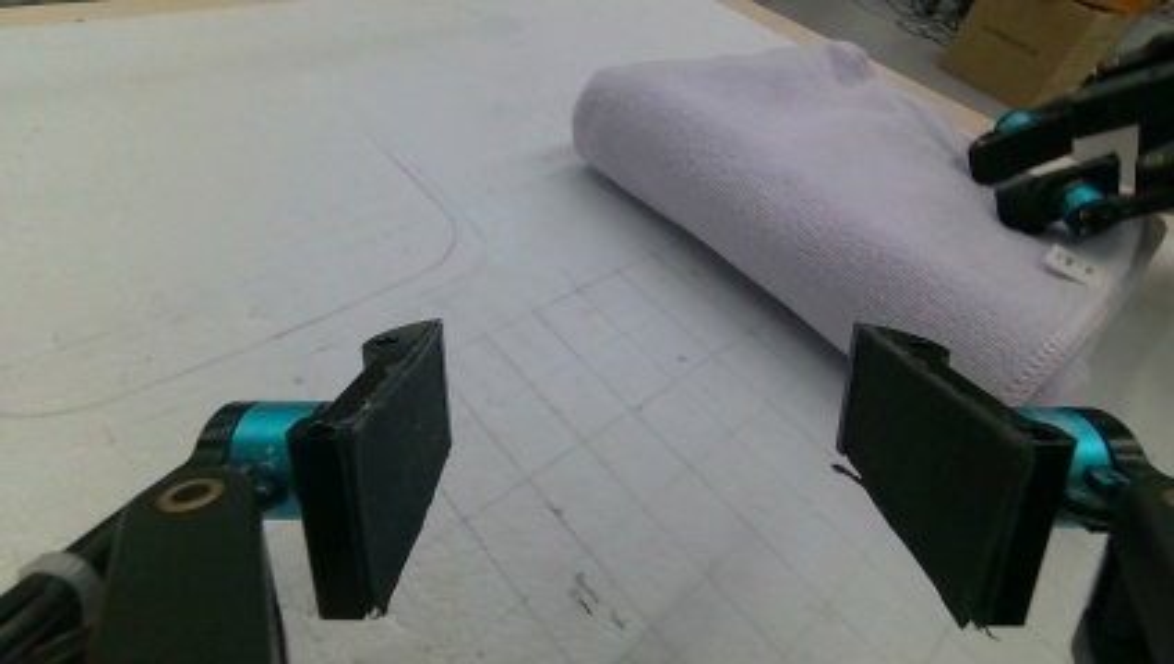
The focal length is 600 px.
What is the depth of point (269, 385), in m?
0.164
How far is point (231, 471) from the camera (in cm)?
6.7
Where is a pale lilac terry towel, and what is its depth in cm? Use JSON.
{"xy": [801, 164], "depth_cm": 21.6}
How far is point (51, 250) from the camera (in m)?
0.182
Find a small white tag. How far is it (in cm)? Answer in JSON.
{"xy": [1078, 269], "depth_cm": 21.0}
